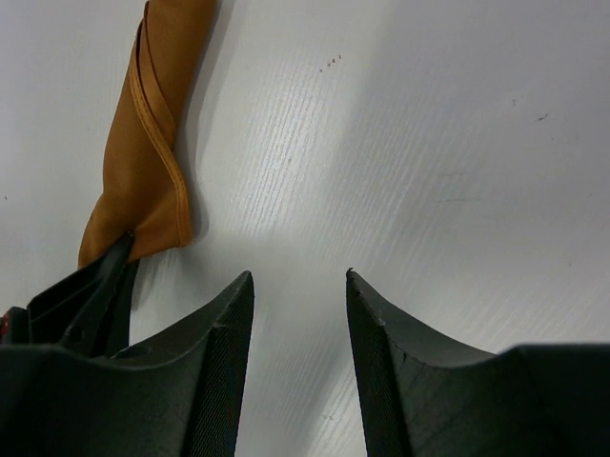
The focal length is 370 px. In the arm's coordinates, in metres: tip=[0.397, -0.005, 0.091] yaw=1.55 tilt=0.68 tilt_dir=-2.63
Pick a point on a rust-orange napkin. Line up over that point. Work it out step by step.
Rust-orange napkin: at (143, 200)
Where the gripper would land: (350, 227)
Error right in the picture ≈ -0.139 m
Error up in the picture ≈ 0.010 m
Picture right, in the arm's axes = (cos(yaw), sin(yaw)) = (cos(1.55), sin(1.55)) = (0.021, 1.000)
Picture up, in the arm's axes = (-sin(yaw), cos(yaw)) = (-1.000, 0.021)
Move = error right × picture right + error up × picture up = -0.139 × (0.021, 1.000) + 0.010 × (-1.000, 0.021) = (-0.013, -0.139) m
Target = tip + move = (0.397, -0.005) + (-0.013, -0.139) = (0.384, -0.144) m
Length of the move = √((-0.013)² + (-0.139)²) = 0.140 m
Already lined up (within 0.02 m)? 0.140 ≥ 0.02, so no
